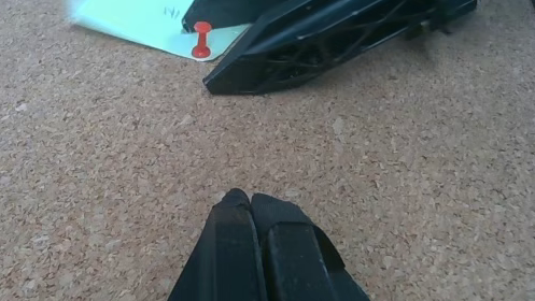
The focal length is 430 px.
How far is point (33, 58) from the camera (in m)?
0.175
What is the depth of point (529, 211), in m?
0.107
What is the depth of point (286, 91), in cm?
14.8
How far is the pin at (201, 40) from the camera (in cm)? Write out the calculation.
Actual span ≈ 1.4 cm
Edge pixels: (201, 58), (202, 22)
Span in pixels = √((202 - 201)² + (58 - 22)²) = 36 px
Distance from the camera = focal length × actual span / span in pixels = 430 × 1.4 / 36 = 16.7 cm
